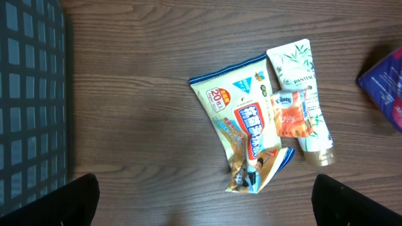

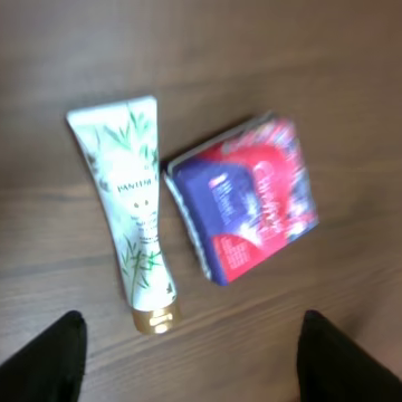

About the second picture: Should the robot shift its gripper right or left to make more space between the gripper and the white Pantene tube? right
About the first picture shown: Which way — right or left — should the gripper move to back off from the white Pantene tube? left
